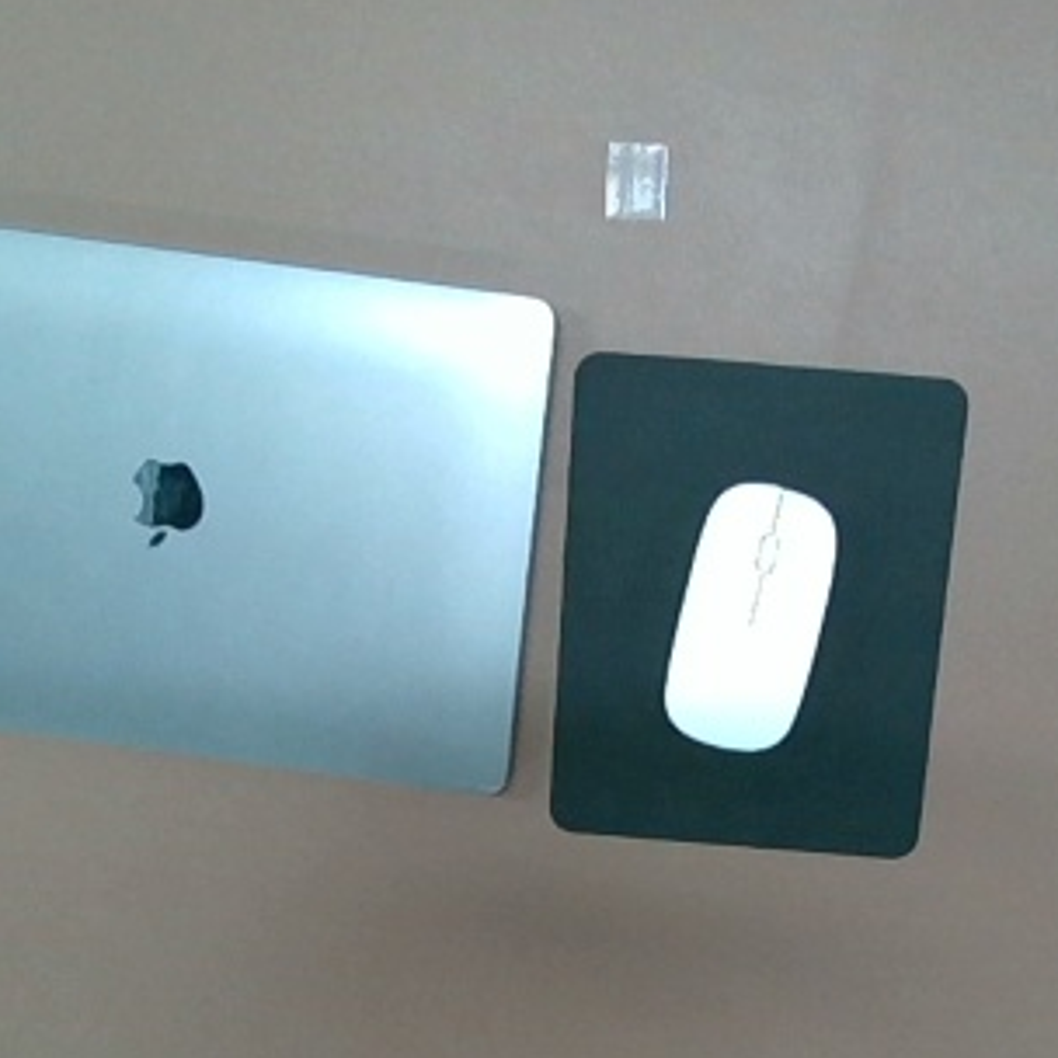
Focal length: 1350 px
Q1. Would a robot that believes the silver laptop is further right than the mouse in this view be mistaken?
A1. yes

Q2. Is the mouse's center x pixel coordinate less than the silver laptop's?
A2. no

